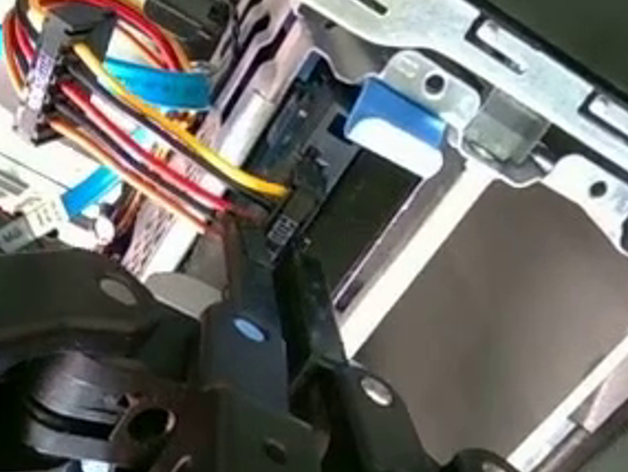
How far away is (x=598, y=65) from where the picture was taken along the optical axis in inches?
5.41

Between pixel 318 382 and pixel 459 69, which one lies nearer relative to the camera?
pixel 318 382

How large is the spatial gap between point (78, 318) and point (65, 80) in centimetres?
5.9

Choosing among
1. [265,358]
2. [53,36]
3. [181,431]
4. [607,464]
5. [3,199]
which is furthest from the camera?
[3,199]

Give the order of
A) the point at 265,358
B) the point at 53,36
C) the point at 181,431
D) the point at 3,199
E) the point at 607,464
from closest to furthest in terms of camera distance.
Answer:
1. the point at 181,431
2. the point at 265,358
3. the point at 53,36
4. the point at 607,464
5. the point at 3,199

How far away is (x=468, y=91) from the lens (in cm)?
15.0

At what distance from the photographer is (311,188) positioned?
0.510 ft

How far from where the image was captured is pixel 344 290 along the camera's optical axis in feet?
0.563

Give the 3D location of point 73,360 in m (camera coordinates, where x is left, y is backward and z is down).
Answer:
(0.029, -0.104, 0.015)

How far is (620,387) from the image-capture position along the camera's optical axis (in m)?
0.167

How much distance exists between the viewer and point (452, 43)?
0.450 feet

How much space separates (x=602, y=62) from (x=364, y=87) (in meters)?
0.035

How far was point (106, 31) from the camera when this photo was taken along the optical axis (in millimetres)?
154

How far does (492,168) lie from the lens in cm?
16.0

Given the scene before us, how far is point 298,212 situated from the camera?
0.156 m

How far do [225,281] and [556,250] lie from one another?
120mm

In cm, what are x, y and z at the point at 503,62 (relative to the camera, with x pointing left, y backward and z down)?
(-2.8, -13.9, -2.5)

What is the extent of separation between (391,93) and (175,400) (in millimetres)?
67

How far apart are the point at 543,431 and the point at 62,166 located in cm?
20.6

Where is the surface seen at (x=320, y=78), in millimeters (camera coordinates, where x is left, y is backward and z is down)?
(-1, -162, -28)

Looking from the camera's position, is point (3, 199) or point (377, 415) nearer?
point (377, 415)

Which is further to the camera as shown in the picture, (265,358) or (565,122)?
(565,122)
